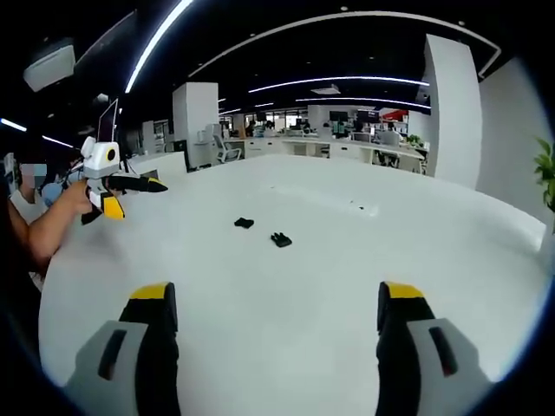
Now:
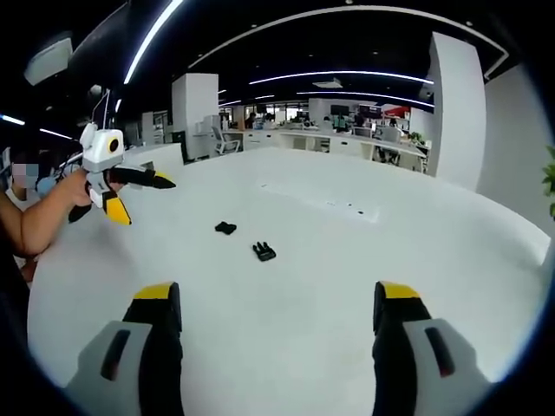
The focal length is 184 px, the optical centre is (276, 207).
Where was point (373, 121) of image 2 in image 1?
[372, 126]
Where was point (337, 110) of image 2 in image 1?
[336, 116]
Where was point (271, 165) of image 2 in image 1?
[277, 170]
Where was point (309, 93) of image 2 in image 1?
[307, 100]
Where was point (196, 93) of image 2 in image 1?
[196, 101]
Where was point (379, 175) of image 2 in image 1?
[379, 177]
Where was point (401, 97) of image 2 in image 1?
[399, 100]
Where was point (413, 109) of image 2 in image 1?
[410, 112]
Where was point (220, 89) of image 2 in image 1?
[220, 98]
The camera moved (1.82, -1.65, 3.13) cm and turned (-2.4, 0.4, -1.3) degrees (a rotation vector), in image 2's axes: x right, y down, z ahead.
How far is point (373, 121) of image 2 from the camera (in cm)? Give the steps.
In image 1: (372, 126)
Lens distortion: too large to triangulate
Estimated depth ~ 373.5 cm
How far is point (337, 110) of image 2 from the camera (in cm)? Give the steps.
In image 1: (336, 116)
Lens distortion: too large to triangulate
Estimated depth ~ 459.2 cm
